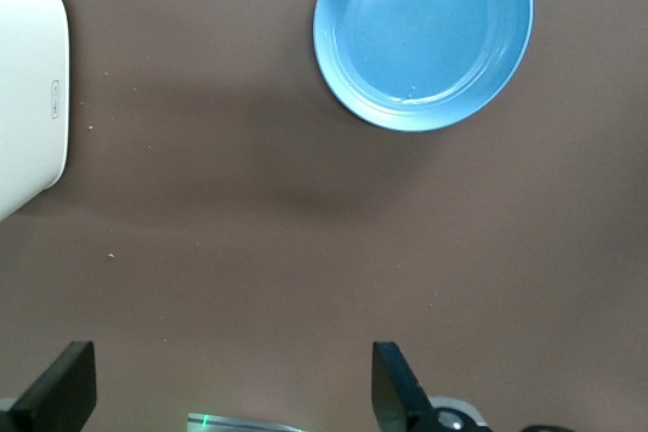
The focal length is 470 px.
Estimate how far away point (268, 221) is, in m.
0.538
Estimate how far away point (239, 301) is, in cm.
57.9
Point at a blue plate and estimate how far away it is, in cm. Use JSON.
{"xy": [424, 11], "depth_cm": 44.5}
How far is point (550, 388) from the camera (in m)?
0.605
